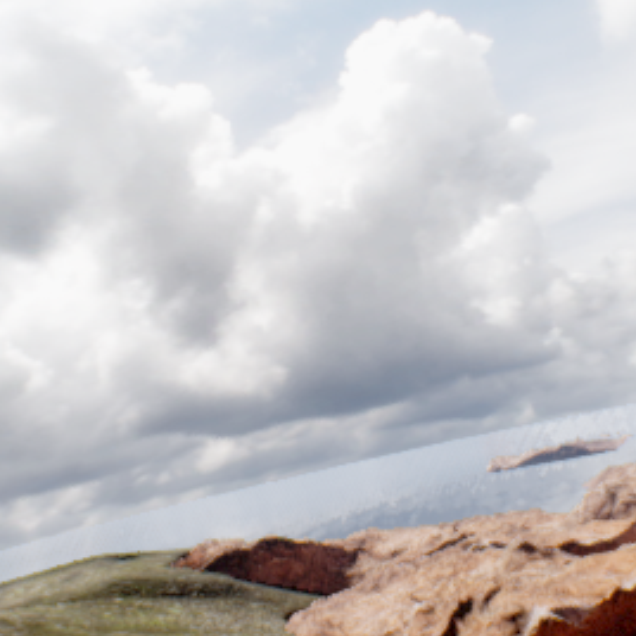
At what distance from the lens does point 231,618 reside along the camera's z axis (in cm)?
8578

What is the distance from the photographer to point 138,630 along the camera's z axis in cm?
7788

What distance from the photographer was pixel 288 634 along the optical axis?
80.6m

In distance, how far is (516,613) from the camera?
2858 inches

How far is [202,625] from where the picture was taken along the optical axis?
82.4 metres

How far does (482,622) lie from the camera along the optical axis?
77.6 meters

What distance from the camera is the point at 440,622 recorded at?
255 ft

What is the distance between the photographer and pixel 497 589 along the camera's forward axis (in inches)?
3207

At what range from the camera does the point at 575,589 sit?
80.1m
